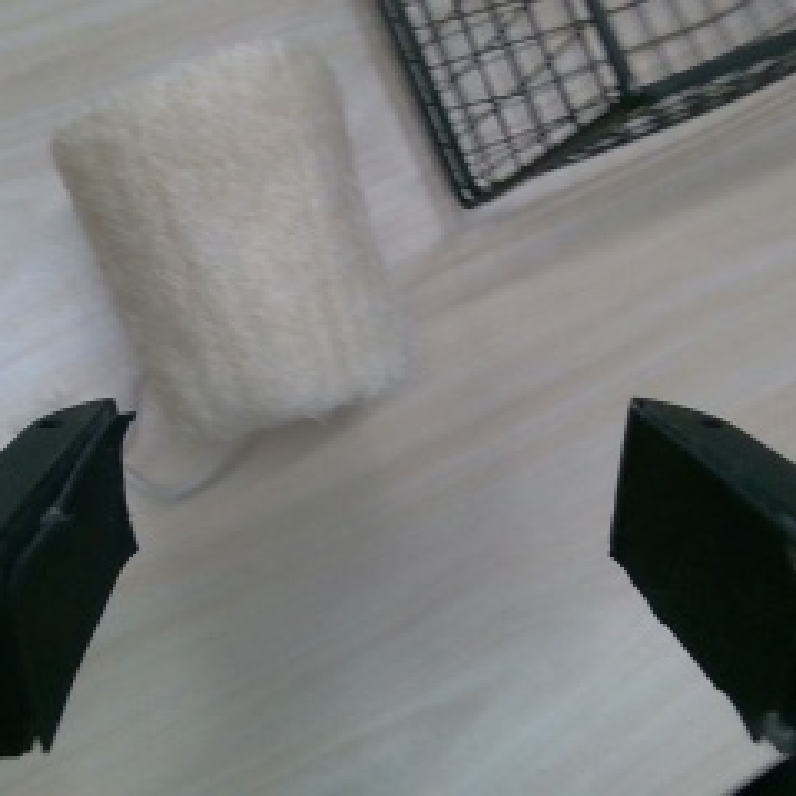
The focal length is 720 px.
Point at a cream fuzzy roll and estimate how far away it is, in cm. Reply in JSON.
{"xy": [207, 157], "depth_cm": 13.9}
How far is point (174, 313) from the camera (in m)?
0.146
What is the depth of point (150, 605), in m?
0.197
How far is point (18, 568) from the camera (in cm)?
6.9
